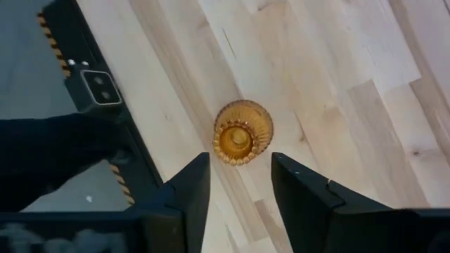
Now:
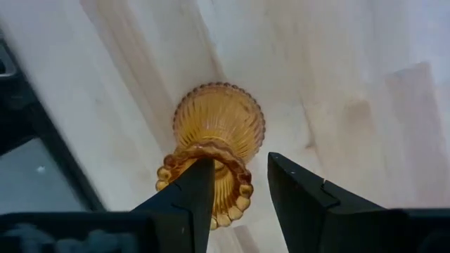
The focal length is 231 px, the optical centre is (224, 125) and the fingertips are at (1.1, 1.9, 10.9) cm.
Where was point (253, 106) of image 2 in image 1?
[264, 113]
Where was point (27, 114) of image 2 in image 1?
[123, 127]
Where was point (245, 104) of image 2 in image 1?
[257, 110]
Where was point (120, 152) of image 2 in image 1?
[178, 149]
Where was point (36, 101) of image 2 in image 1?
[130, 118]
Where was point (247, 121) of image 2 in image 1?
[261, 122]
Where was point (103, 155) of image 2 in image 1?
[167, 152]
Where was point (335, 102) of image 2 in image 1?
[315, 109]
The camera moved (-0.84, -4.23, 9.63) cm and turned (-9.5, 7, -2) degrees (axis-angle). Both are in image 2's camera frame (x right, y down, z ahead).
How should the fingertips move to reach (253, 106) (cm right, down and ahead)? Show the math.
In image 1: (264, 113)
Lens distortion: small
With the camera's turn undone = (264, 113) rotated by (9.5, -7, 2) degrees = (237, 75)
Parallax in y = 75 - 106 = -31 px
Pixels from centre = 75 - 125 = -50 px
Depth = (focal length * move down - pixels from centre * move ahead) / parallax = (231 * (-4.23) - (-50) * 9.63) / (-31) = (-977.13 - (-481.5)) / (-31) = -495.63 / (-31) = 16.0 cm
Right of the camera = (x - centre x) * depth / focal length = (253 - 224) * 16.0 / 231 = 2.0 cm
Down from the camera = (y - centre y) * depth / focal length = (106 - 125) * 16.0 / 231 = -1.3 cm
From the fingertips = (right, down, depth) - fingertips = (2.0, -1.3, 16.0) - (1.1, 1.9, 10.9) = (0.9, -3.2, 5.1) cm
Is that point where the fingertips would close? no
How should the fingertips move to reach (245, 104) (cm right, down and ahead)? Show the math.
In image 1: (257, 110)
Lens distortion: small
With the camera's turn undone = (257, 110) rotated by (9.5, -7, 2) degrees = (230, 72)
Parallax in y = 72 - 104 = -32 px
Pixels from centre = 72 - 125 = -53 px
Depth = (focal length * move down - pixels from centre * move ahead) / parallax = (231 * (-4.23) - (-53) * 9.63) / (-32) = (-977.13 - (-510.39)) / (-32) = -466.74 / (-32) = 14.6 cm
Right of the camera = (x - centre x) * depth / focal length = (245 - 224) * 14.6 / 231 = 1.3 cm
Down from the camera = (y - centre y) * depth / focal length = (104 - 125) * 14.6 / 231 = -1.3 cm
From the fingertips = (right, down, depth) - fingertips = (1.3, -1.3, 14.6) - (1.1, 1.9, 10.9) = (0.2, -3.2, 3.7) cm
Is that point where the fingertips would close? no
